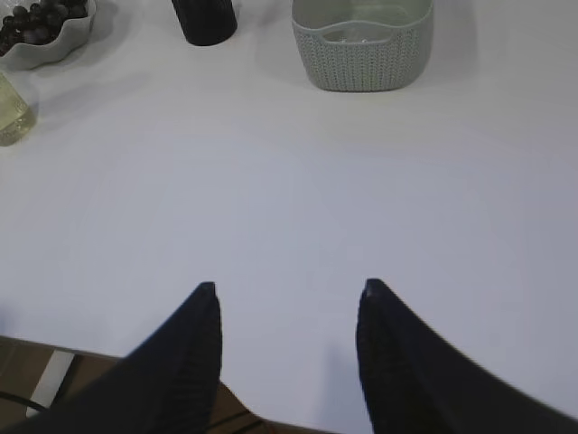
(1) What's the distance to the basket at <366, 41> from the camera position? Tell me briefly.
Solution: I'd say 451mm.
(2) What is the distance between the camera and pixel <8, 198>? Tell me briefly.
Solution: About 500mm from the camera.
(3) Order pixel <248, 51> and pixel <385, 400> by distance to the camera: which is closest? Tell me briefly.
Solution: Looks like pixel <385, 400>.
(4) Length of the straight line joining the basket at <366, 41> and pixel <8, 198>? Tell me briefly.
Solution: Close to 426mm.
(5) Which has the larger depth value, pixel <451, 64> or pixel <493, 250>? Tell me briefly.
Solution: Pixel <451, 64> is deeper.
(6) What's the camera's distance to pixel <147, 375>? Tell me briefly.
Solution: 75mm, roughly.
